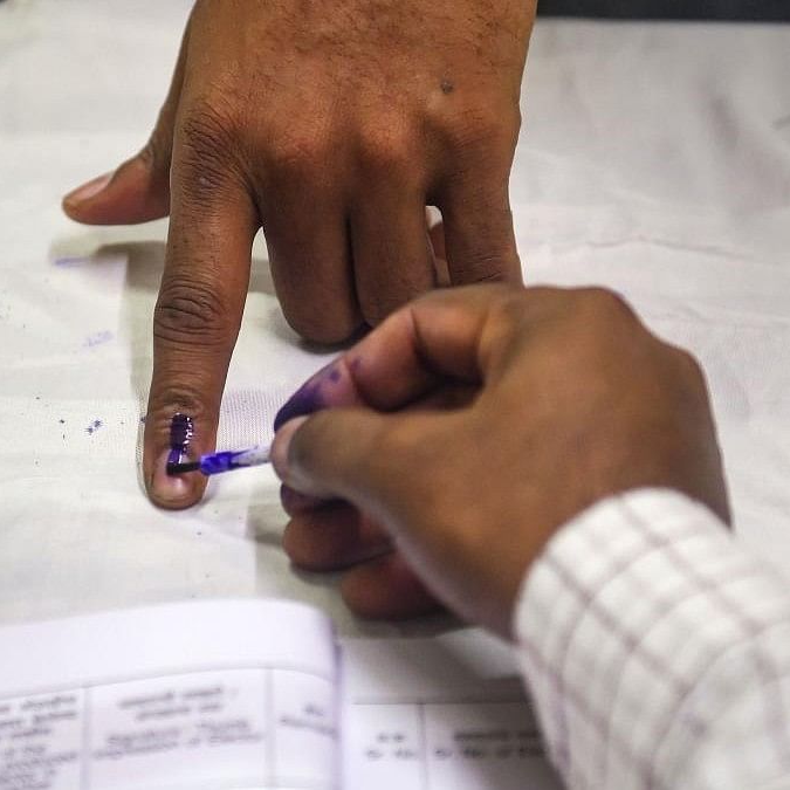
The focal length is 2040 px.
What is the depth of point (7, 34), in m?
0.718
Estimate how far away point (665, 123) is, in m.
0.659
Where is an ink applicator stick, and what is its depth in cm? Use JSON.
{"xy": [210, 459], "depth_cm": 52.8}
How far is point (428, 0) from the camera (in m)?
0.556
